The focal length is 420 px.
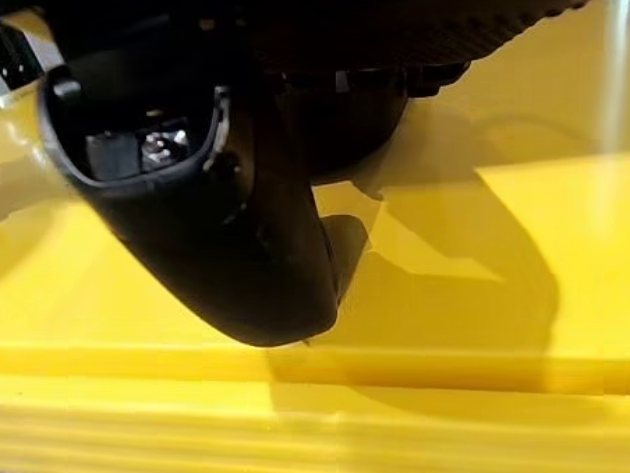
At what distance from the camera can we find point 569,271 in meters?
0.110

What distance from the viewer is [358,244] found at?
0.430ft

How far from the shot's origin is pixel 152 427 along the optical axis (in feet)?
0.368

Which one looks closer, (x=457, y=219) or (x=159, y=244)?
(x=159, y=244)

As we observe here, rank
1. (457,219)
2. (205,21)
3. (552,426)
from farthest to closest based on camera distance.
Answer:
1. (457,219)
2. (552,426)
3. (205,21)

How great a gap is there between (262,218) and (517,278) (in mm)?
78

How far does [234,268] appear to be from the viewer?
0.233ft

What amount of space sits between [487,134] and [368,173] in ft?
0.181

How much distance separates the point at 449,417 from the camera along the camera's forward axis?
0.302ft

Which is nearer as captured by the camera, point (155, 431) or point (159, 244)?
point (159, 244)

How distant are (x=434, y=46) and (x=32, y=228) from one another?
206 millimetres

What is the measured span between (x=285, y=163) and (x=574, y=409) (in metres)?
0.077

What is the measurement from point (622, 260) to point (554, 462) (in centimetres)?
5.5

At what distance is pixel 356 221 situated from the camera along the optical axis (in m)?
0.140

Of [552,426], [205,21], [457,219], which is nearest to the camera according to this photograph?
[205,21]

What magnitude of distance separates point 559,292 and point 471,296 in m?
0.022

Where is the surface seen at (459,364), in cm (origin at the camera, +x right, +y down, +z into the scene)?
(3.3, 2.9, 9.6)

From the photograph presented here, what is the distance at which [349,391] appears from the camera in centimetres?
10.3

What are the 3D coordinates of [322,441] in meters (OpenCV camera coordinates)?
(0.002, 0.048, 0.102)

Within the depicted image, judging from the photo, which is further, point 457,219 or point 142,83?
point 457,219

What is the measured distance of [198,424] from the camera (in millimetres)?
108

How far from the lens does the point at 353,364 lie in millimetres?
104

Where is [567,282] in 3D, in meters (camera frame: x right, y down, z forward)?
(0.066, 0.012, 0.107)
